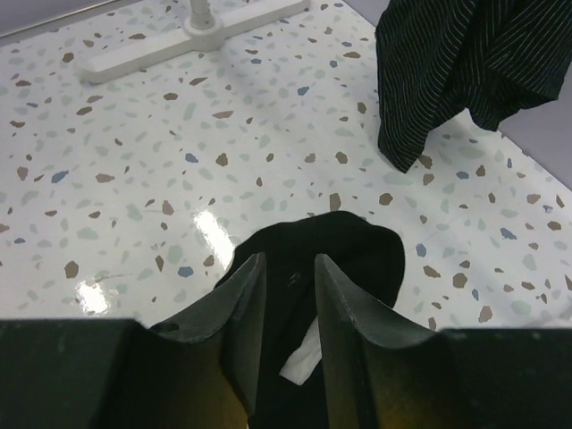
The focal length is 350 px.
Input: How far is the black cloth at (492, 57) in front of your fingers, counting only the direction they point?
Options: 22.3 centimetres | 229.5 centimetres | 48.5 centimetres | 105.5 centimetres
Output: 22.3 centimetres
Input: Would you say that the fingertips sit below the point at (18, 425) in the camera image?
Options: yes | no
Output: no
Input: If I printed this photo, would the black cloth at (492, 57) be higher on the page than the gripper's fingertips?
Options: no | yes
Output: yes
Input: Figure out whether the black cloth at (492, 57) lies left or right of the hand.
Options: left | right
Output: right
